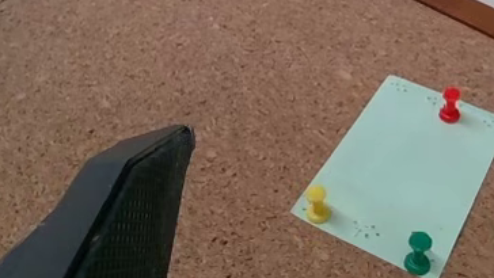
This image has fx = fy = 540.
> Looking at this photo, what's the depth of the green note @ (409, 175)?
Close to 182 millimeters.
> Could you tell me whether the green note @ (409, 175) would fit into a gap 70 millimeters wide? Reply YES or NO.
YES.
